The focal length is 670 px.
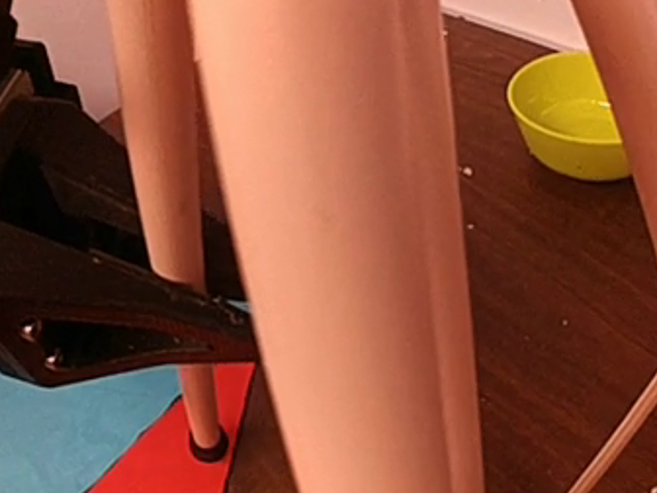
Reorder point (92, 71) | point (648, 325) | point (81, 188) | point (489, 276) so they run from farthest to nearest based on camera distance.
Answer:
point (92, 71) → point (489, 276) → point (648, 325) → point (81, 188)

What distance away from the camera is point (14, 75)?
6.73 inches

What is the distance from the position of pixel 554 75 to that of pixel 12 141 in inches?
14.94

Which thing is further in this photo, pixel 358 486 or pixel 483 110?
pixel 483 110

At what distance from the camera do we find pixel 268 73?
0.122 feet

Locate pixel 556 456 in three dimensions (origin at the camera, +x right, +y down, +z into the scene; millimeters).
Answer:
(105, 98, 285)

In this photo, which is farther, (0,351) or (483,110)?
(483,110)

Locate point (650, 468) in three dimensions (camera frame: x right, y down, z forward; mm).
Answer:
(147, 101, 267)

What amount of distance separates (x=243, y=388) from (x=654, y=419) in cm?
21.7

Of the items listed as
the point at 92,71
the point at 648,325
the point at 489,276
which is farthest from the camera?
the point at 92,71

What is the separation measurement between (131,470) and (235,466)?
61mm

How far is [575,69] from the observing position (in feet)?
1.44

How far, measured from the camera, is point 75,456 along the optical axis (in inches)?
13.82

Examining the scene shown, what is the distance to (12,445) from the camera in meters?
0.37

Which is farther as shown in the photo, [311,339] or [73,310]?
[73,310]

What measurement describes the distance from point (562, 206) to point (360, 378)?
15.28 inches

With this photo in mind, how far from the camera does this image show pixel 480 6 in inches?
24.55

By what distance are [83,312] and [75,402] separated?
26.2 cm

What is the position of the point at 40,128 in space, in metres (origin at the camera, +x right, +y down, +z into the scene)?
(-0.077, -0.032, 0.165)

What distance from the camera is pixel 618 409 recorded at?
0.963ft

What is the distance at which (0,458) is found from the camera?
1.187 ft

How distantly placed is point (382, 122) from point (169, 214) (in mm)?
116

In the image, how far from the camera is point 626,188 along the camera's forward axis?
0.40 m
